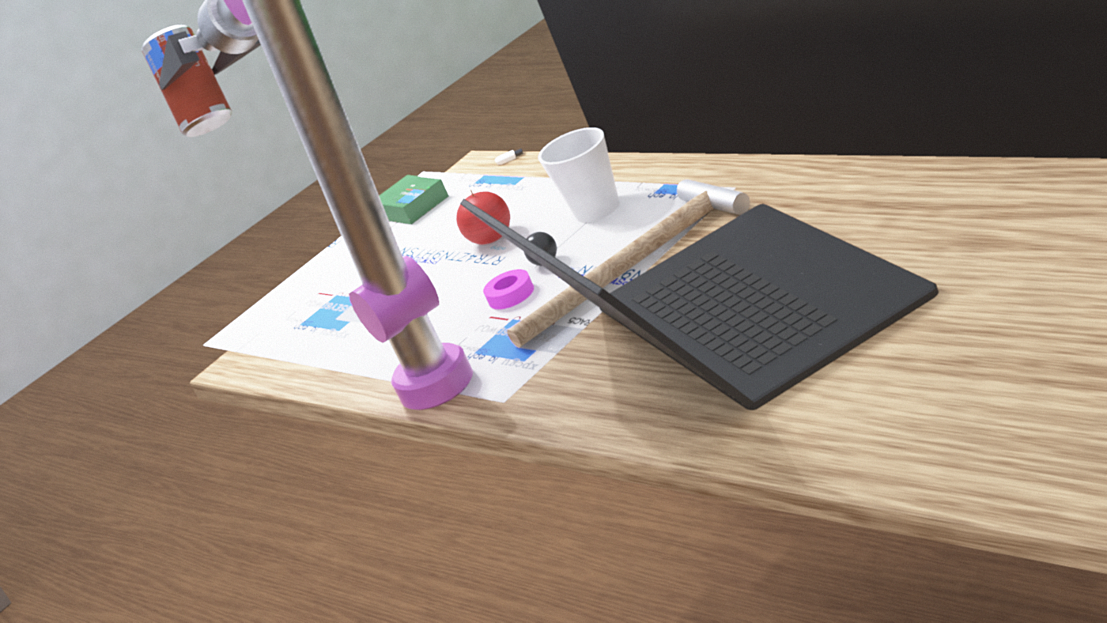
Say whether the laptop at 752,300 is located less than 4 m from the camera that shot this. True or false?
True
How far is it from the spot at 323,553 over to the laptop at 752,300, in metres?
1.78
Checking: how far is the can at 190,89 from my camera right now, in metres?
2.09
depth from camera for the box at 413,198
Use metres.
2.44
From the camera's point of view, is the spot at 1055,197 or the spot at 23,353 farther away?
spot at 23,353
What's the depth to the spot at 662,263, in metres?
2.03
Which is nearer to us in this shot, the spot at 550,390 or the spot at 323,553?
spot at 550,390
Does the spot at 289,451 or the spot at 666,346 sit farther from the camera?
spot at 289,451
